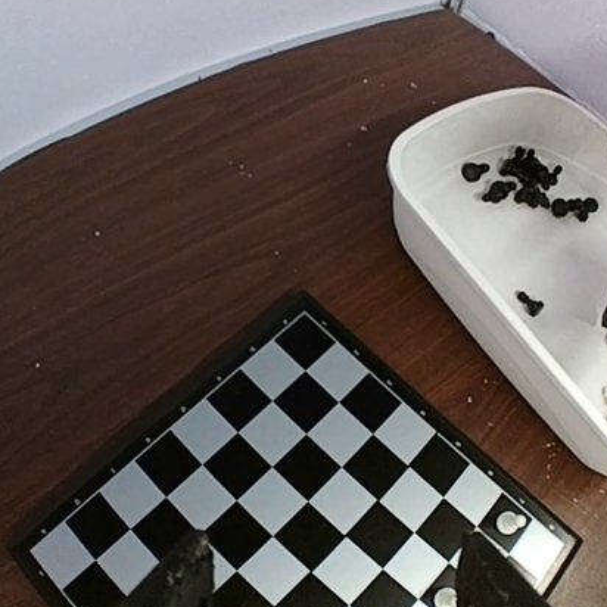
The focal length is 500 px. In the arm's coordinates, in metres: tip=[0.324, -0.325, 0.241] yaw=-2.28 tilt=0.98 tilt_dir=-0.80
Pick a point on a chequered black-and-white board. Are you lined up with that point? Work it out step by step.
Chequered black-and-white board: at (336, 492)
Spot straight below the gripper: (289, 567)
Offset right in the picture ≈ 0.028 m
Offset up in the picture ≈ 0.048 m
Picture right, in the arm's axes = (cos(yaw), sin(yaw)) = (cos(-2.28), sin(-2.28)) = (-0.651, -0.759)
Picture up, in the arm's axes = (-sin(yaw), cos(yaw)) = (0.759, -0.651)
Move = offset right * picture right + offset up * picture up = 0.028 * (-0.651, -0.759) + 0.048 * (0.759, -0.651) = (0.018, -0.053) m
New position = tip + move = (0.324, -0.325) + (0.018, -0.053) = (0.342, -0.378) m
Distance to move = sqrt(0.018^2 + (-0.053)^2) = 0.056 m
Lined up (within 0.02 m)? 0.056 >= 0.02, so no
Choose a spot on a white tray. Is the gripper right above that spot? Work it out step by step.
White tray: at (476, 237)
Spot straight below the gripper: (289, 567)
Offset right in the picture ≈ 0.156 m
Offset up in the picture ≈ 0.272 m
Picture right, in the arm's axes = (cos(yaw), sin(yaw)) = (cos(-2.28), sin(-2.28)) = (-0.651, -0.759)
Picture up, in the arm's axes = (-sin(yaw), cos(yaw)) = (0.759, -0.651)
Move = offset right * picture right + offset up * picture up = 0.156 * (-0.651, -0.759) + 0.272 * (0.759, -0.651) = (0.105, -0.295) m
New position = tip + move = (0.324, -0.325) + (0.105, -0.295) = (0.429, -0.620) m
Distance to move = sqrt(0.105^2 + (-0.295)^2) = 0.313 m
Lined up (within 0.02 m)? 0.313 >= 0.02, so no
